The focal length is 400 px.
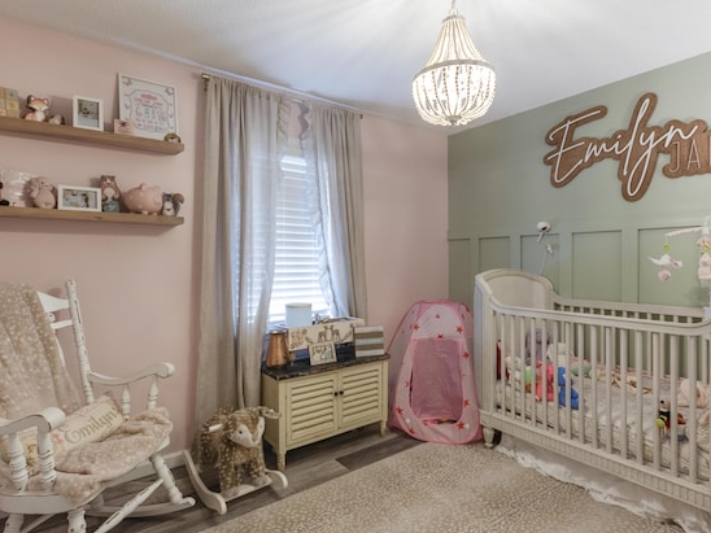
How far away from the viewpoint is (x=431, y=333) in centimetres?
279

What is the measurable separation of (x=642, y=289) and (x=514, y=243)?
94 cm

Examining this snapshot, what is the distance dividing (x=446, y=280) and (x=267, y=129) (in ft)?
6.84

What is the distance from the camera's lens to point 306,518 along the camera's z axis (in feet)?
6.10

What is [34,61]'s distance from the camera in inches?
78.6

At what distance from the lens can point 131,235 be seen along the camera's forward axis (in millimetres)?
2241

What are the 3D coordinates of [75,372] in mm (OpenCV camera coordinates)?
(-1455, 555, 2078)

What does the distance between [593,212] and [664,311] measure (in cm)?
78

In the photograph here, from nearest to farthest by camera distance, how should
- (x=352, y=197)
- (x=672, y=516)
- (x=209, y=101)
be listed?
(x=672, y=516) < (x=209, y=101) < (x=352, y=197)

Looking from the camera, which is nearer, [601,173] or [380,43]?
[380,43]

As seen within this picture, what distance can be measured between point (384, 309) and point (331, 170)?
1.21 metres

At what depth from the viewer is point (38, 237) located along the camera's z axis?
78.8 inches

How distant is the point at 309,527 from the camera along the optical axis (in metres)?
1.80

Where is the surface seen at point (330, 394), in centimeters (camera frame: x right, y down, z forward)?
(-16, 81, 249)

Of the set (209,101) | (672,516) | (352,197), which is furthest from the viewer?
(352,197)

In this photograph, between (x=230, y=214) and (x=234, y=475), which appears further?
(x=230, y=214)

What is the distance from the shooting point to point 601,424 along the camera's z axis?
199 cm

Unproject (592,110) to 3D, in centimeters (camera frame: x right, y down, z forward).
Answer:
(162, -106, 271)

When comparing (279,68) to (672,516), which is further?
(279,68)

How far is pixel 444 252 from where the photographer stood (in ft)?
12.2

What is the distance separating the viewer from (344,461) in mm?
2411

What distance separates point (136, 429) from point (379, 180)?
7.81 feet

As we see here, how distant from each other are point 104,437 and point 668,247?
3.14 metres
